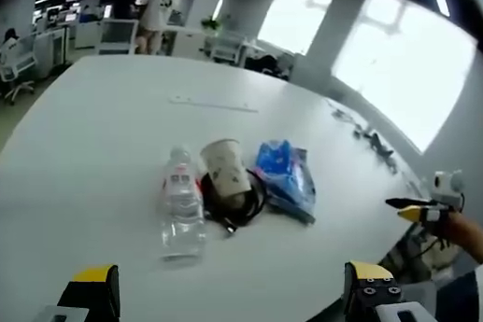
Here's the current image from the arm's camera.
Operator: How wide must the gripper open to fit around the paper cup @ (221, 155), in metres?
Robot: 0.052 m
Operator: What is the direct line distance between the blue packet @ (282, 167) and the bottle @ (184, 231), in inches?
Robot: 8.8 in
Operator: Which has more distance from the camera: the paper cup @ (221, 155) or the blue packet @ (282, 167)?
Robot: the blue packet
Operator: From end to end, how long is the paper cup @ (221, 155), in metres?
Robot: 0.084 m
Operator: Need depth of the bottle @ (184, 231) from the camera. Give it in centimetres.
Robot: 26.8 cm
